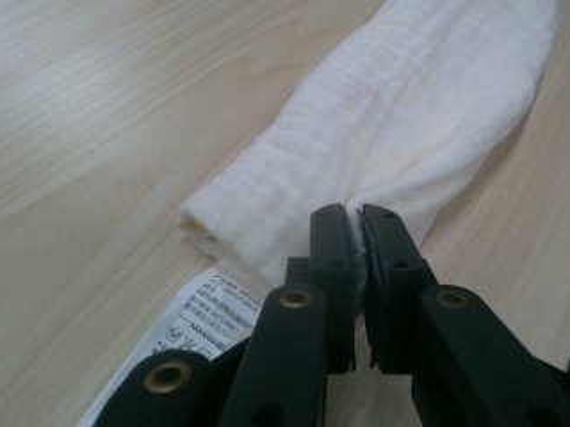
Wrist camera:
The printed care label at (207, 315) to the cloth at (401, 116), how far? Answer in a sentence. My estimate is 4.2 inches.
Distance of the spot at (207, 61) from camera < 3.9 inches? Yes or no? No
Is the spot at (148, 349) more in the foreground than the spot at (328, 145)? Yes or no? Yes
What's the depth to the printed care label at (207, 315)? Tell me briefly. Roughly 3.7 inches.
